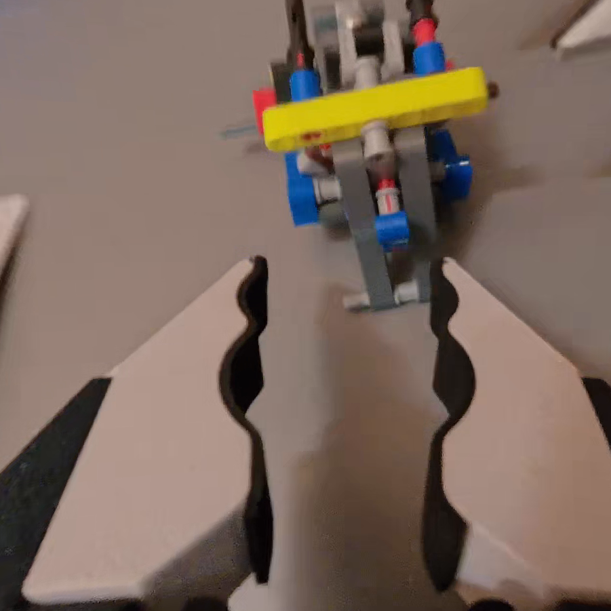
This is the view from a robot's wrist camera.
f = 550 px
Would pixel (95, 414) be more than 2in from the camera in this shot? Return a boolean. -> true
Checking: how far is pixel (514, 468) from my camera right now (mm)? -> 75
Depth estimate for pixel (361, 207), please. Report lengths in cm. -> 14.6
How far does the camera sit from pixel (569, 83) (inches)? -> 7.6
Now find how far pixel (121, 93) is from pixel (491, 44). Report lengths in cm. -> 16.0
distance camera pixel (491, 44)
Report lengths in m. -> 0.210
